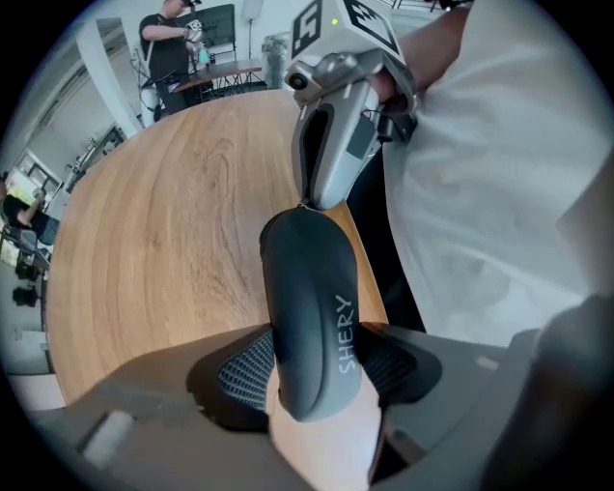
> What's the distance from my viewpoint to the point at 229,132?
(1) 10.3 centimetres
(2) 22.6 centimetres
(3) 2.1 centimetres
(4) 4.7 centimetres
(2)
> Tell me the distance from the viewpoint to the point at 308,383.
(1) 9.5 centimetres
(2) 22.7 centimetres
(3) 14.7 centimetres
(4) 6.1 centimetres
(4)
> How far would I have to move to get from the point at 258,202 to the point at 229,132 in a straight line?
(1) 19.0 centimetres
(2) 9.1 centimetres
(1)
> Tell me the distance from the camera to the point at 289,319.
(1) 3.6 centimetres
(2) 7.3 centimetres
(2)
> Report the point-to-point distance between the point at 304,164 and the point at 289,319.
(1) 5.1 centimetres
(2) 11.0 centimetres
(2)
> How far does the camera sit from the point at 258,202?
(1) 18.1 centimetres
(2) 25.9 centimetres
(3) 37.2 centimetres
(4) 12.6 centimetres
(1)
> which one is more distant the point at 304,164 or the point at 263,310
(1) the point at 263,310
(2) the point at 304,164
(1)
